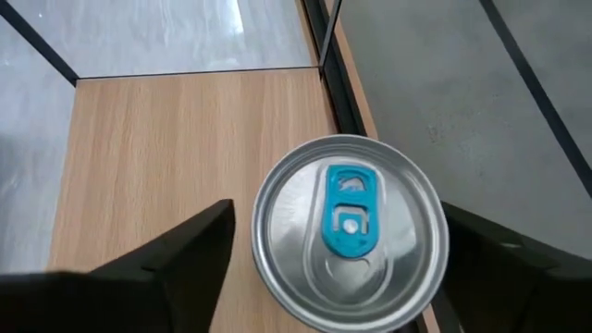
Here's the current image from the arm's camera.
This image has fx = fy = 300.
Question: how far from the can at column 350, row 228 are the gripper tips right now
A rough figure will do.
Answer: 3 cm

